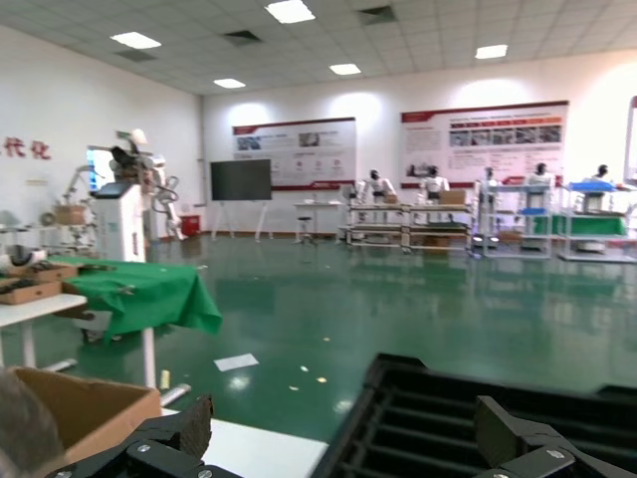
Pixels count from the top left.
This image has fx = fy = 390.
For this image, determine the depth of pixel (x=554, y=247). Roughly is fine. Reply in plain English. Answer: The z-distance from the camera to pixel (x=554, y=247) is 20ft.
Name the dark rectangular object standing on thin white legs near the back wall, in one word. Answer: Screen
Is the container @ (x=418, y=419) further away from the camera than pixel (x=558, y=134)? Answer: no
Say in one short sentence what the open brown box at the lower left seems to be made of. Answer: It seems to be made of cardboard.
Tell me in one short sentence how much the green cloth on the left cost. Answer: I can't tell the cloth's price from the photo.
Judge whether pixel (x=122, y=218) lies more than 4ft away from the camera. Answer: yes
